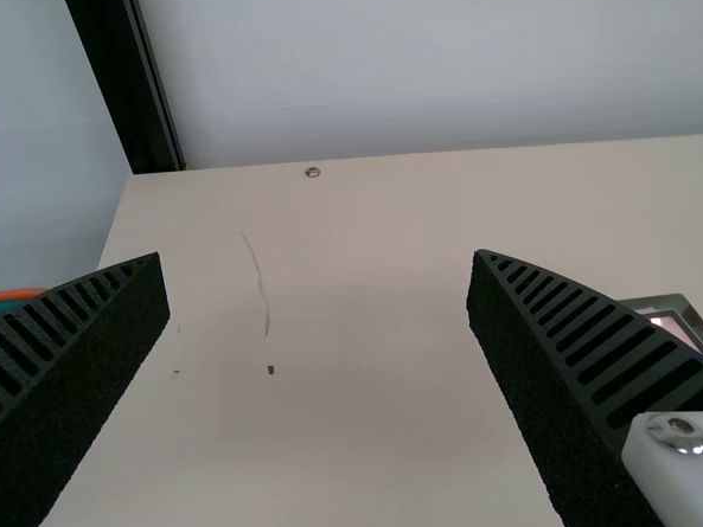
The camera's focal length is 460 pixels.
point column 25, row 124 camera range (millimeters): 423
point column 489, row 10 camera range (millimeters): 416
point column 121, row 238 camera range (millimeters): 377
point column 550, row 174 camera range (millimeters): 438
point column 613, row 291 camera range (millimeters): 337
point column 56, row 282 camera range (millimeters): 553
